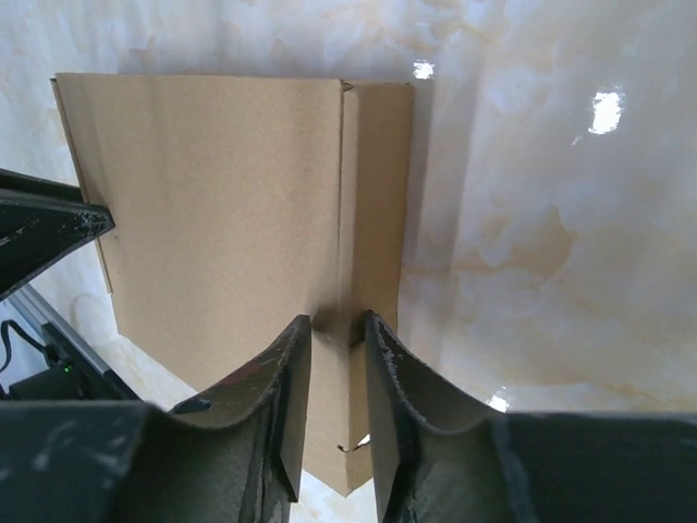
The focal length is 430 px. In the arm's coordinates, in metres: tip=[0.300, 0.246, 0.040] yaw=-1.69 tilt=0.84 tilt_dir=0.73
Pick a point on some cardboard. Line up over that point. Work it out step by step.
Cardboard: at (253, 193)
Spot straight below the gripper: (337, 323)
Offset right in the picture ≈ -0.037 m
Offset up in the picture ≈ 0.042 m
Picture right, in the arm's axes = (cos(yaw), sin(yaw)) = (cos(-1.69), sin(-1.69)) = (-0.119, -0.993)
Picture up, in the arm's axes = (-sin(yaw), cos(yaw)) = (0.993, -0.119)
Move = offset right × picture right + offset up × picture up = -0.037 × (-0.119, -0.993) + 0.042 × (0.993, -0.119) = (0.046, 0.032) m
Target = tip + move = (0.300, 0.246) + (0.046, 0.032) = (0.346, 0.278) m
Distance to move = √(0.046² + 0.032²) = 0.056 m
Lined up before moving (within 0.02 m)? 0.056 ≥ 0.02, so no
